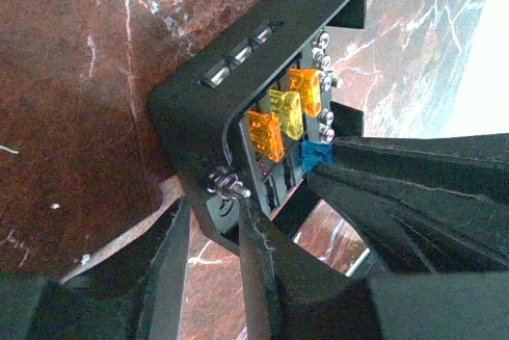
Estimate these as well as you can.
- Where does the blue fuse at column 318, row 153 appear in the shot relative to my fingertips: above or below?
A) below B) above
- B) above
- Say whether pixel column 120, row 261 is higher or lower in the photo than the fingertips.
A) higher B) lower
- B) lower
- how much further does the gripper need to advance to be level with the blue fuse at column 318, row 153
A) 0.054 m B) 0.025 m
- B) 0.025 m
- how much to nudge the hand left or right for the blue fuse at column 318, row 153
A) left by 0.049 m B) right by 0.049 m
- B) right by 0.049 m
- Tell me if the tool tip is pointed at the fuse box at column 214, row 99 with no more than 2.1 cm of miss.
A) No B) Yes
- A) No
